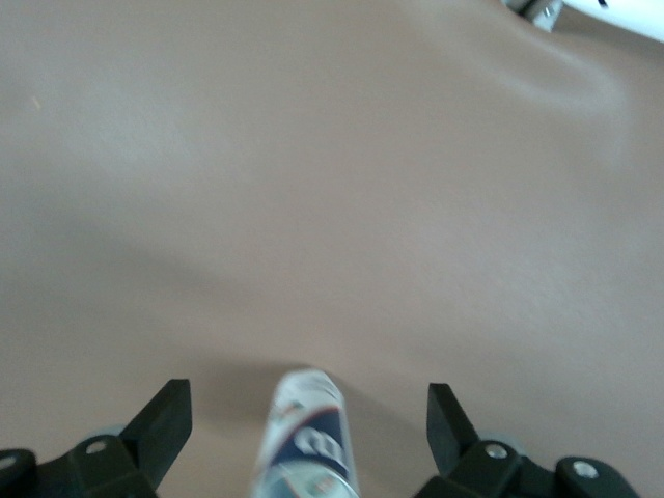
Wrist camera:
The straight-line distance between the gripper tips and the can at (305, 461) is 6.4 inches.
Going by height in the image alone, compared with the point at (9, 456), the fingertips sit higher.
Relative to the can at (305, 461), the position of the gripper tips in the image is higher.
